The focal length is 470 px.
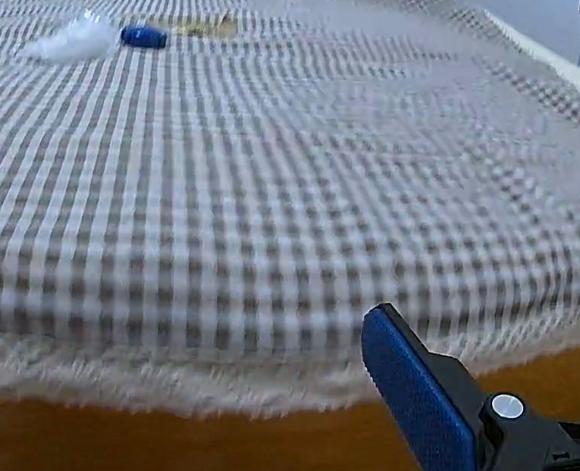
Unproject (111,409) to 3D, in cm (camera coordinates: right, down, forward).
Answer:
(-7.9, 8.5, 19.8)

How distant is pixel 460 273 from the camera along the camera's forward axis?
0.236m

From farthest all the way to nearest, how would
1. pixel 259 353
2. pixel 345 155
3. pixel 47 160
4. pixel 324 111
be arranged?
pixel 324 111 > pixel 345 155 > pixel 47 160 > pixel 259 353

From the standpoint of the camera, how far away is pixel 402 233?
247 millimetres

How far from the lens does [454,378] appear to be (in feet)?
0.293

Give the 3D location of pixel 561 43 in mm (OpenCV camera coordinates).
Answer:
(890, -540, 1198)

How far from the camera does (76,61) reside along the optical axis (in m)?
0.394

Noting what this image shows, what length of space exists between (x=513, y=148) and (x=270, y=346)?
28.3 centimetres

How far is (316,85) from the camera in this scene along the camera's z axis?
41.6 centimetres

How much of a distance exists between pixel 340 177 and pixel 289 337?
0.112 meters

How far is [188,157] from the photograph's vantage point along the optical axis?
272 millimetres

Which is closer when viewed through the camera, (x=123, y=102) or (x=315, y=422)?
(x=315, y=422)

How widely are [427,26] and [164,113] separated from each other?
1.886 ft

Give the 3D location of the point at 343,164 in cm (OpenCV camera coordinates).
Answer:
(3.5, -4.5, 29.7)

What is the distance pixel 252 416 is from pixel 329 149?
17.8cm

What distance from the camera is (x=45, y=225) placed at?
0.652ft

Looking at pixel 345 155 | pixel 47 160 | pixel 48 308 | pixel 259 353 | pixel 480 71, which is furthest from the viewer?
pixel 480 71

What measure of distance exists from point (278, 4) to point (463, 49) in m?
0.322

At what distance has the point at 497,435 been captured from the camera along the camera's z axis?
0.074 metres

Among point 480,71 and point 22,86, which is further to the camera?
point 480,71

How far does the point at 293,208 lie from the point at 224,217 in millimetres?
39

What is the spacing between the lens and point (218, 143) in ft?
0.963
